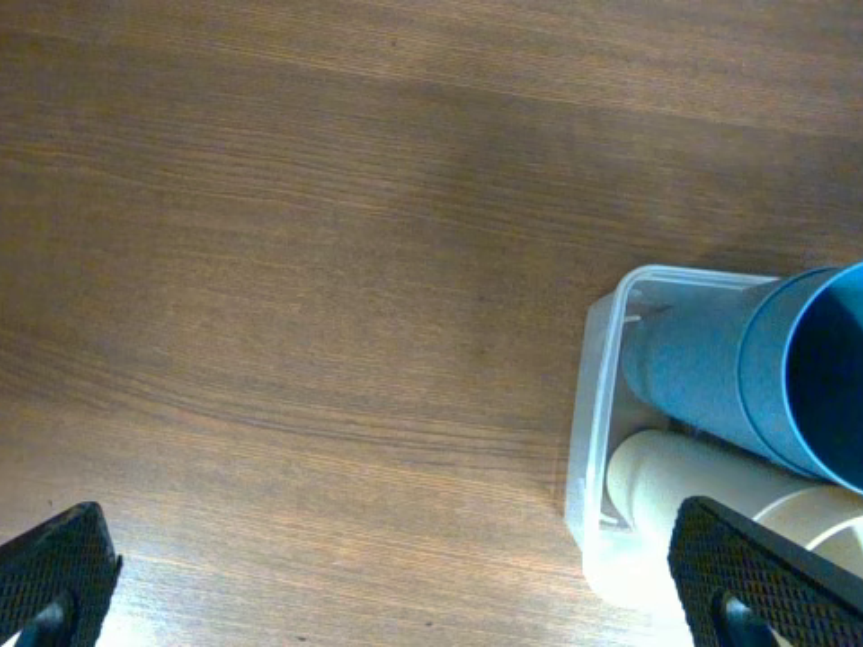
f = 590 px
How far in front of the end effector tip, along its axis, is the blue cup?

17.8 cm

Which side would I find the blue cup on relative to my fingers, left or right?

right

